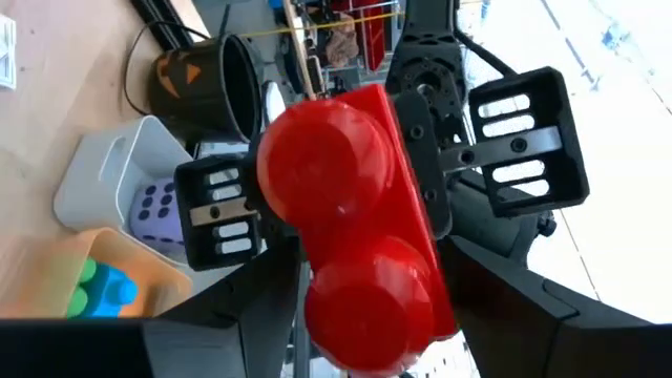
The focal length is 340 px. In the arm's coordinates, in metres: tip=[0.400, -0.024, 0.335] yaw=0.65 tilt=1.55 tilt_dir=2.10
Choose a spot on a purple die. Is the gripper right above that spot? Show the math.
Purple die: at (153, 200)
Where the gripper would land: left of the picture
Offset right in the picture ≈ 0.099 m
Offset up in the picture ≈ 0.304 m
Picture right, in the arm's axes = (cos(yaw), sin(yaw)) = (cos(0.65), sin(0.65)) = (0.796, 0.605)
Picture up, in the arm's axes = (-sin(yaw), cos(yaw)) = (-0.605, 0.796)
Move = offset right × picture right + offset up × picture up = 0.099 × (0.796, 0.605) + 0.304 × (-0.605, 0.796) = (-0.105, 0.302) m
Goal = tip + move = (0.400, -0.024) + (-0.105, 0.302) = (0.295, 0.278) m
Length of the move = √((-0.105)² + 0.302²) = 0.320 m
Lined up (within 0.02 m)? 0.320 ≥ 0.02, so no
